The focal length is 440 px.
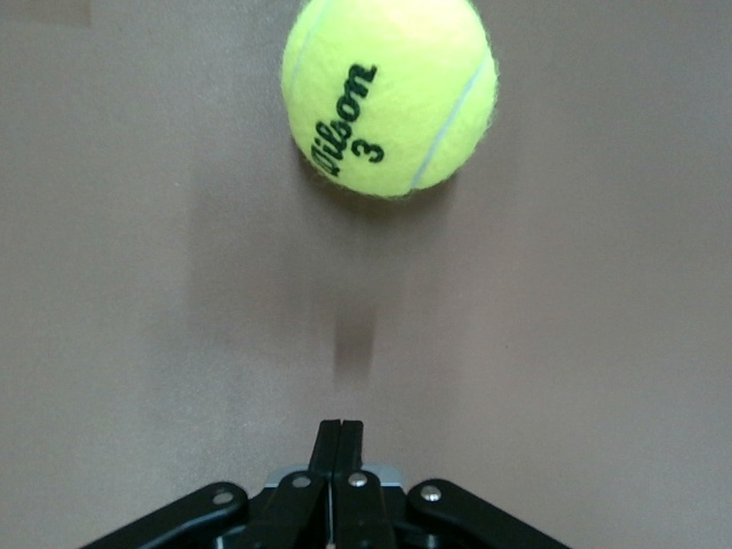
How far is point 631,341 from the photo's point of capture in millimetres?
212

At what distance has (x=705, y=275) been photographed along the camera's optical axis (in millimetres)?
213

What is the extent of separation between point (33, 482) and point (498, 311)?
8.02 inches

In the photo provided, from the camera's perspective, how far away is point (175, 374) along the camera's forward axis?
0.18 meters

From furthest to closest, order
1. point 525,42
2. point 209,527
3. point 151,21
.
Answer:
point 525,42 → point 151,21 → point 209,527

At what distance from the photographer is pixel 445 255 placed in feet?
0.62

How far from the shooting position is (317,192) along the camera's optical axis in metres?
0.18

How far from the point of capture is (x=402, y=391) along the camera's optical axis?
19.6 cm

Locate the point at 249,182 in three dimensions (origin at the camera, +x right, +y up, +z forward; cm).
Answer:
(-4.7, 3.8, 17.3)

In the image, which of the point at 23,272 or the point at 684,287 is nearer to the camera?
the point at 23,272

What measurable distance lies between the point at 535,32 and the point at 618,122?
54mm

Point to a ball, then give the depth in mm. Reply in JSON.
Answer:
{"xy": [389, 96], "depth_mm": 118}

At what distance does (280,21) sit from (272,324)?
11.7 centimetres

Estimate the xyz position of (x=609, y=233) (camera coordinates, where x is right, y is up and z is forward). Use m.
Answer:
(0.110, 0.021, 0.202)

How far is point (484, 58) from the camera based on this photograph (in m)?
0.13

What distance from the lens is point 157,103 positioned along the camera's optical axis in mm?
163

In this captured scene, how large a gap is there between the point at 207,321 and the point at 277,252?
40 millimetres

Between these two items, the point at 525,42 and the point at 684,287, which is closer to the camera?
the point at 525,42
